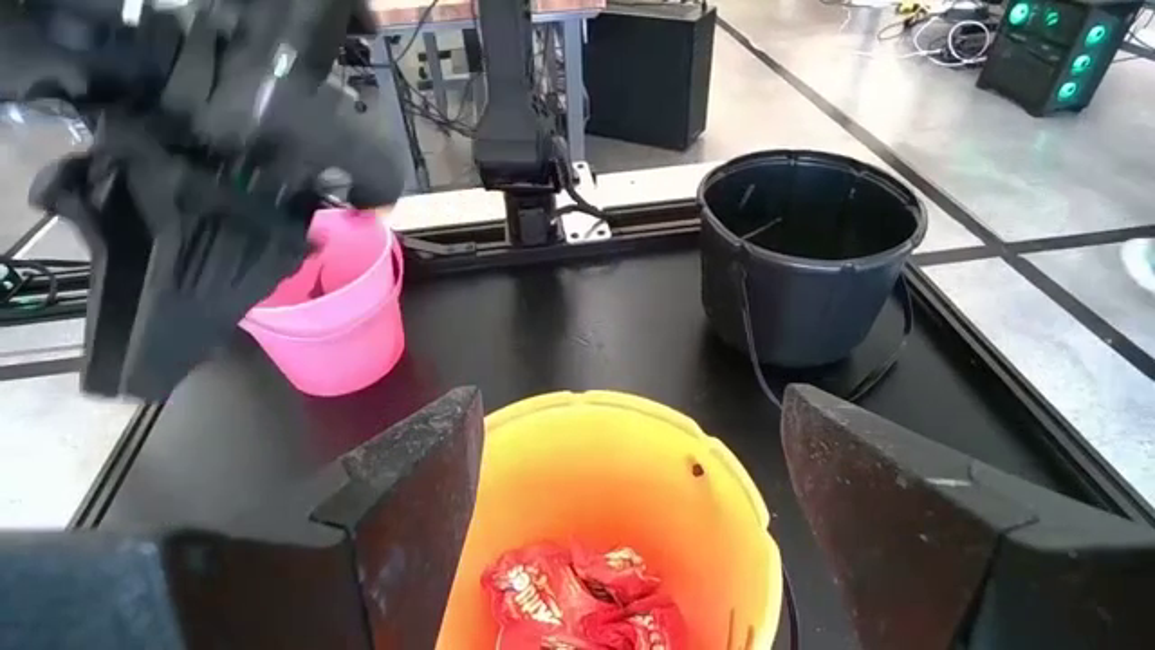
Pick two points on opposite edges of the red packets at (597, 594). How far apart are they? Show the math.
Actual size ~ 10.7 cm
Edge pixels: (484, 594), (666, 594)
Size in the image = 666 - 484 = 182 px
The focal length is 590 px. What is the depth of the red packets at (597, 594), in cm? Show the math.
Distance from the camera = focal length * actual size / size in the image = 590 * 10.7 / 182 = 34.7 cm
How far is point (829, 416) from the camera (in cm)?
9.0
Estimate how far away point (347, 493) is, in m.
0.066
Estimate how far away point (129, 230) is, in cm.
20.9
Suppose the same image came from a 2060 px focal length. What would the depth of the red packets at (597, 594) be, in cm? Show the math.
Distance from the camera = focal length * actual size / size in the image = 2060 * 10.7 / 182 = 121.1 cm
